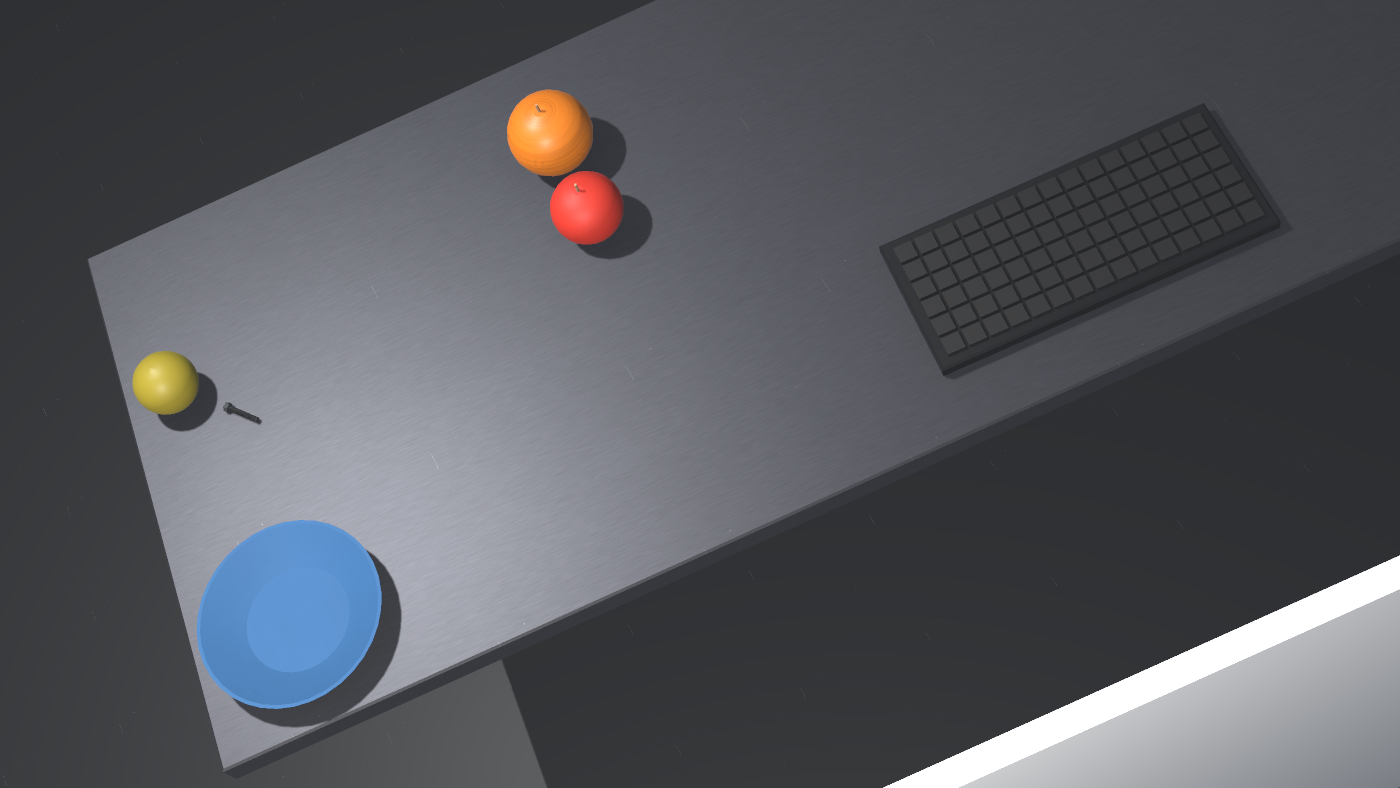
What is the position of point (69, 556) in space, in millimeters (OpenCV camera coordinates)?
(-915, 236, 2532)

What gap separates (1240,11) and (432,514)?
0.82 metres

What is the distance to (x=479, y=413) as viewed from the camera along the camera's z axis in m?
1.51

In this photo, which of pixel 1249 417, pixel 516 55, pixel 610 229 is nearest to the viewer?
pixel 610 229

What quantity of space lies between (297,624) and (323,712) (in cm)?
8.0

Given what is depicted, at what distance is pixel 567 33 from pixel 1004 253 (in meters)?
1.44

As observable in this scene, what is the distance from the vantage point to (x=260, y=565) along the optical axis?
147.8 cm

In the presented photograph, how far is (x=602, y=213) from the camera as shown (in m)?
1.51

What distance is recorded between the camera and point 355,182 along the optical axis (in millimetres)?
1634

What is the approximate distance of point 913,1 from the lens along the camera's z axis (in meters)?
1.59

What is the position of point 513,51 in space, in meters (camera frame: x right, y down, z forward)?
(-0.294, -0.539, 2.747)

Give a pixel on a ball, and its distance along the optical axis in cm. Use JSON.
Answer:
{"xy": [165, 382], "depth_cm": 152.3}

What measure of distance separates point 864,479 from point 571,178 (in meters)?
0.37

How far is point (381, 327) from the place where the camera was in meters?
1.56

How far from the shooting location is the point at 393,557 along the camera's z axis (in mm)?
1469

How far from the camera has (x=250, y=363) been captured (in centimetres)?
157.5

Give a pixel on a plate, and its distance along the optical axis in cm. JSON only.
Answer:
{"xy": [289, 614], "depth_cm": 146.2}

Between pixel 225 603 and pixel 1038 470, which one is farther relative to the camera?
pixel 1038 470

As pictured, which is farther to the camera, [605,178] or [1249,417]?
[1249,417]
